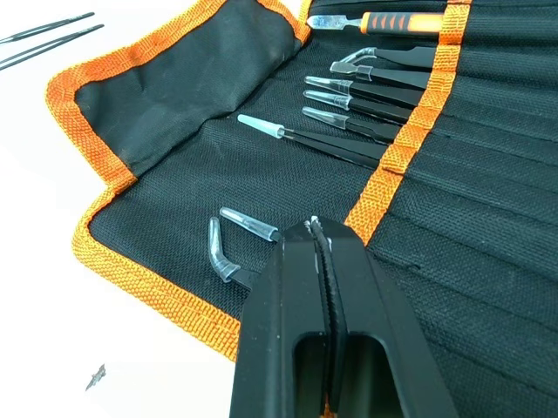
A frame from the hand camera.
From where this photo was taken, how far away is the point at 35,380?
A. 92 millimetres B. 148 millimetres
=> A
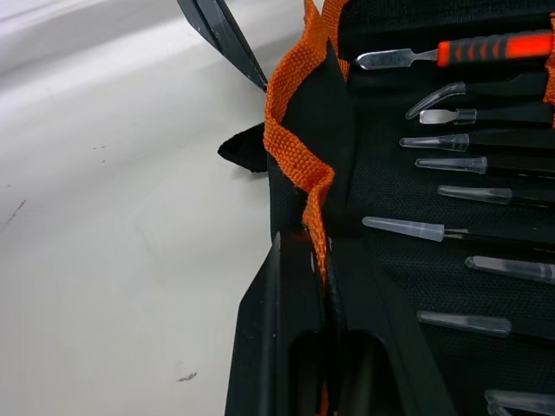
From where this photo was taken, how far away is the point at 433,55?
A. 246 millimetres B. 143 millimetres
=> B
